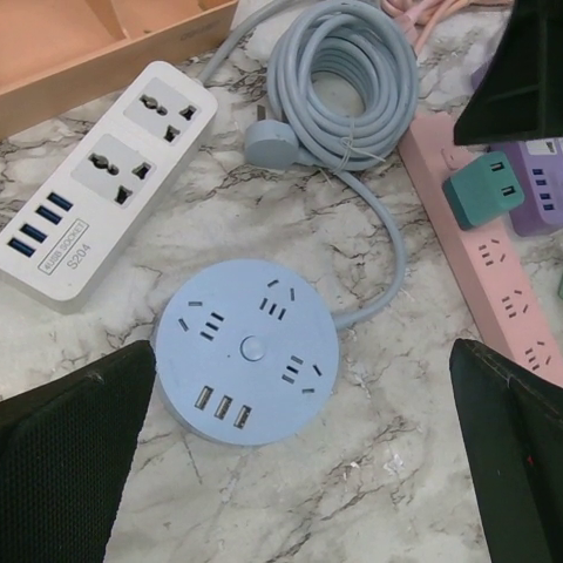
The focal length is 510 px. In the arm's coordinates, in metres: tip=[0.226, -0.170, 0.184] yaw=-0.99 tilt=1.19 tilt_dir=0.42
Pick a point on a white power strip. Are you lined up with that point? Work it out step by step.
White power strip: pixel (58, 245)
Going straight down, the gripper lands at: (211, 391)
Offset right in the picture ≈ -0.086 m
Offset up in the picture ≈ 0.072 m
Picture right, in the arm's axes = (cos(yaw), sin(yaw)) = (cos(-0.99), sin(-0.99)) = (0.549, -0.836)
Picture up, in the arm's axes = (-sin(yaw), cos(yaw)) = (0.836, 0.549)
Move = offset right × picture right + offset up × picture up = -0.086 × (0.549, -0.836) + 0.072 × (0.836, 0.549) = (0.013, 0.111) m
New position = tip + move = (0.226, -0.170) + (0.013, 0.111) = (0.239, -0.059) m
Distance to move = √(0.013² + 0.111²) = 0.112 m
Lined up (within 0.02 m)? 0.112 ≥ 0.02, so no
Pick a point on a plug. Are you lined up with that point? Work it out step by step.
Plug: pixel (269, 140)
Going straight down, the gripper lands at: (211, 391)
Offset right in the picture ≈ 0.025 m
Offset up in the picture ≈ 0.158 m
Picture right, in the arm's axes = (cos(yaw), sin(yaw)) = (cos(-0.99), sin(-0.99)) = (0.549, -0.836)
Picture up, in the arm's axes = (-sin(yaw), cos(yaw)) = (0.836, 0.549)
Move = offset right × picture right + offset up × picture up = 0.025 × (0.549, -0.836) + 0.158 × (0.836, 0.549) = (0.146, 0.066) m
New position = tip + move = (0.226, -0.170) + (0.146, 0.066) = (0.372, -0.104) m
Distance to move = √(0.146² + 0.066²) = 0.160 m
Lined up (within 0.02 m)? 0.160 ≥ 0.02, so no
